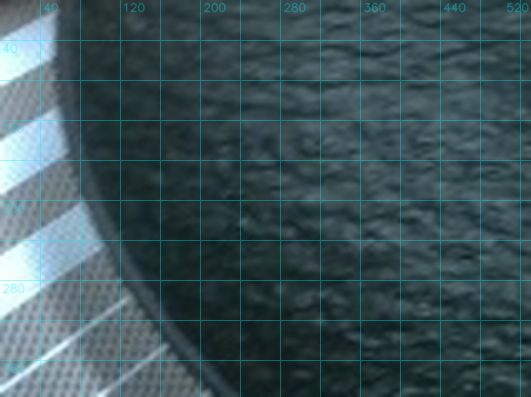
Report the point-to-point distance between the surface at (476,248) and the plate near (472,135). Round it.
The straight-line distance between the surface at (476,248) and the plate near (472,135) is 3 centimetres.
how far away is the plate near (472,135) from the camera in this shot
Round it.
The distance between the lens and the plate near (472,135) is 22 centimetres.
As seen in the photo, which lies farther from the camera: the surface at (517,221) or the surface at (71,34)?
Given the surface at (517,221) and the surface at (71,34), the farther one from the lens is the surface at (517,221).
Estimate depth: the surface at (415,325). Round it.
The estimated depth of the surface at (415,325) from the camera is 19 centimetres.
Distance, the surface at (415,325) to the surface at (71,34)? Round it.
The 3D distance between the surface at (415,325) and the surface at (71,34) comes to 10 centimetres.
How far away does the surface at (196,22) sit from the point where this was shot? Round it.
From the viewpoint of this photo, the surface at (196,22) is 20 centimetres away.
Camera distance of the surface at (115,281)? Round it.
In camera coordinates, the surface at (115,281) has a depth of 19 centimetres.
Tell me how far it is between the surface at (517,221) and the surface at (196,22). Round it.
A string stretched from the surface at (517,221) to the surface at (196,22) would measure 9 centimetres.
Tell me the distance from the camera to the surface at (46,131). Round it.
Measured from the camera, the surface at (46,131) is 20 centimetres away.
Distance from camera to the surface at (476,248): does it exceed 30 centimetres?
No.
